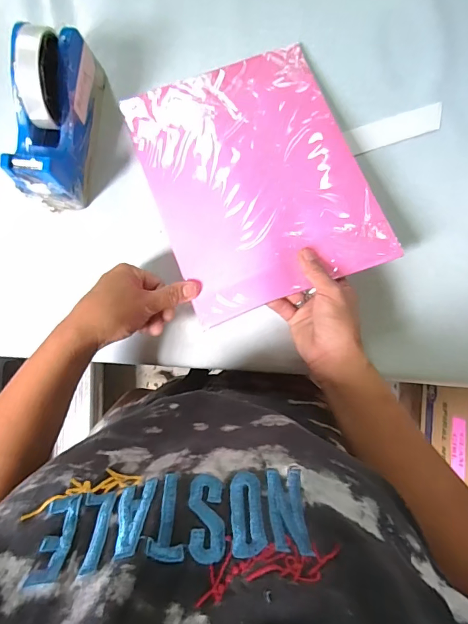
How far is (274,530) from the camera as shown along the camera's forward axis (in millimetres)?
191

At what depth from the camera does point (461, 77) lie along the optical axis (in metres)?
0.483

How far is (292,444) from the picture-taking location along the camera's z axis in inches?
9.83

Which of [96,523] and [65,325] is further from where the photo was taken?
[65,325]

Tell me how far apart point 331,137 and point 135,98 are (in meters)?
0.224

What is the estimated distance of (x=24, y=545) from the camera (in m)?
0.193

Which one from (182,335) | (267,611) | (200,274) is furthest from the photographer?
(182,335)

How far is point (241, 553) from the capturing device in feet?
0.590

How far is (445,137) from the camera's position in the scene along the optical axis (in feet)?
1.556

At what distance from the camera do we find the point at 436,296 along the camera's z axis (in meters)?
0.464

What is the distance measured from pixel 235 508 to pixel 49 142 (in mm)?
371

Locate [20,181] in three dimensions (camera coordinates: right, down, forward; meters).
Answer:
(-0.209, -0.127, 0.395)

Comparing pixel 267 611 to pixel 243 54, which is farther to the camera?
pixel 243 54

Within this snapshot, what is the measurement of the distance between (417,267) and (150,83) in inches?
14.65

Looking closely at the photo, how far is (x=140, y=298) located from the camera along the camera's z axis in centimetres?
36.8

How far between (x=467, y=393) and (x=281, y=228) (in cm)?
75.0

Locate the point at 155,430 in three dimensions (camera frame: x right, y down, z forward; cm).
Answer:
(-5.6, 8.5, 28.8)

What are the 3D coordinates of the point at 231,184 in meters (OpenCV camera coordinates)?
(-0.003, -0.134, 0.425)

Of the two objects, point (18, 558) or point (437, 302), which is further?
point (437, 302)

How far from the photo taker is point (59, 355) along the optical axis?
325mm

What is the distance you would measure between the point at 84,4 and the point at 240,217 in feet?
1.019

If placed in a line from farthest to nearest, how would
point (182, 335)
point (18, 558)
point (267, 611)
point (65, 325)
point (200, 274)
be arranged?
point (182, 335), point (200, 274), point (65, 325), point (18, 558), point (267, 611)

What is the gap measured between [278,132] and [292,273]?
0.534 ft
